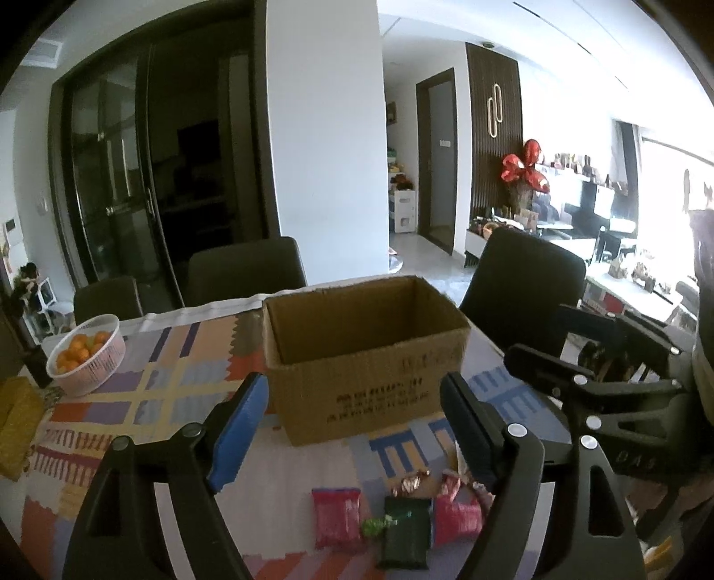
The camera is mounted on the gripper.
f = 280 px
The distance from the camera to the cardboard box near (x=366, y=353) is 26.8 cm.
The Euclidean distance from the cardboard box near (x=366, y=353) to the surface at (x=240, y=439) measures 19.3 cm.
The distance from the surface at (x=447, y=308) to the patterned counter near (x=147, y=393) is 54.6 cm.
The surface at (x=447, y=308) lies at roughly 34.6 cm from the camera.
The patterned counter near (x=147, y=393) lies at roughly 39.6 cm from the camera.
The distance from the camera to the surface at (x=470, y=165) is 218.8 cm.
